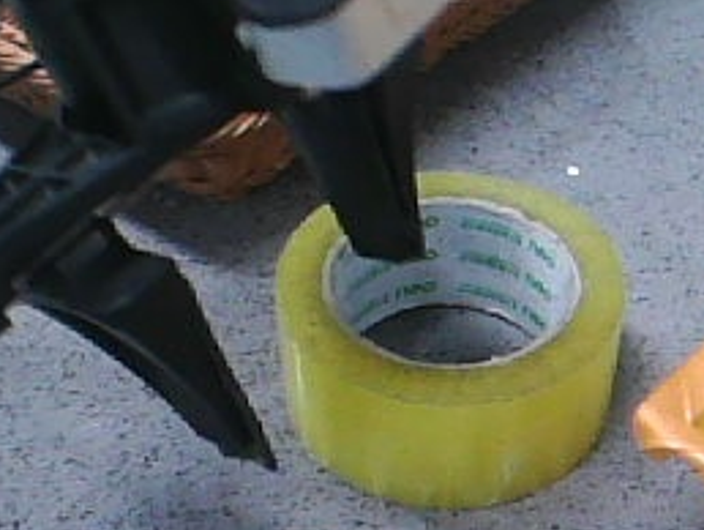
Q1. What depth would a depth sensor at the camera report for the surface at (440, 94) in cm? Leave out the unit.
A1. 58.3

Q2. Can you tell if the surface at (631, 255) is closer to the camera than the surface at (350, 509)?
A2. no

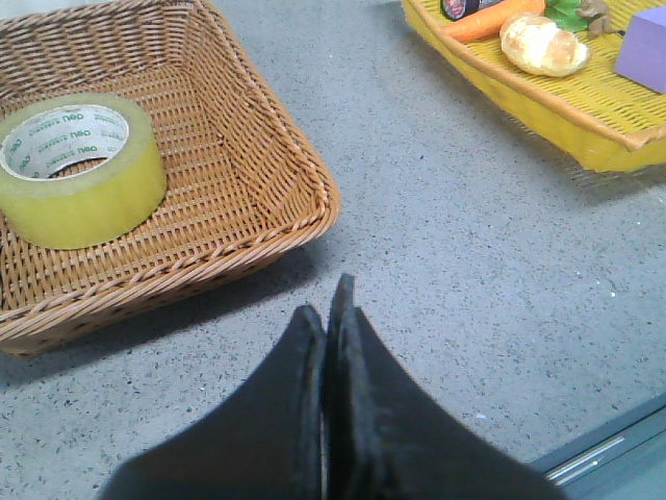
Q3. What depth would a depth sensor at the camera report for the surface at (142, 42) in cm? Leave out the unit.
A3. 49.1

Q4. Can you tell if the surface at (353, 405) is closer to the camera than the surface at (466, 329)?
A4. yes

